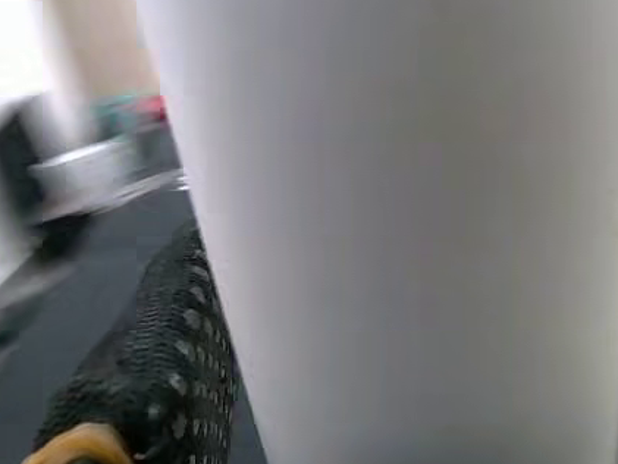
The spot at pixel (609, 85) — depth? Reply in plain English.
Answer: Seen from the camera, the spot at pixel (609, 85) lies at a depth of 1.9 inches.
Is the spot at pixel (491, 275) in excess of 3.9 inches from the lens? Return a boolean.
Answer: False
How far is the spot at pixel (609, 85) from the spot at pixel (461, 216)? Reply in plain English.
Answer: The actual distance between the spot at pixel (609, 85) and the spot at pixel (461, 216) is close to 0.6 inches.
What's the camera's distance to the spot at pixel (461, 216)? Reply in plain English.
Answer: From the viewpoint of this photo, the spot at pixel (461, 216) is 2.0 inches away.
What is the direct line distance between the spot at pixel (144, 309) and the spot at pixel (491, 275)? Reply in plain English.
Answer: The direct distance between the spot at pixel (144, 309) and the spot at pixel (491, 275) works out to 1.5 inches.
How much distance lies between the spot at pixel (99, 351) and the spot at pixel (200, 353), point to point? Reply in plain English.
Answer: Straight-line distance, the spot at pixel (99, 351) to the spot at pixel (200, 353): 0.4 inches.
